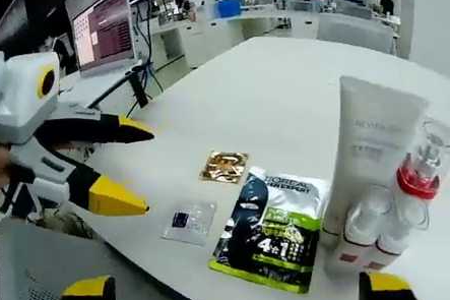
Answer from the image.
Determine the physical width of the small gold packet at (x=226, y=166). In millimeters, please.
65 millimeters, roughly.

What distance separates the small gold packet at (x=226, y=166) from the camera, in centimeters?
The camera is 33.6 centimeters from the small gold packet at (x=226, y=166).

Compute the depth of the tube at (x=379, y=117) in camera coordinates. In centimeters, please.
Approximately 10.5 centimeters.

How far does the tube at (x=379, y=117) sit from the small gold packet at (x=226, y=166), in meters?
Looks like 0.254 meters.

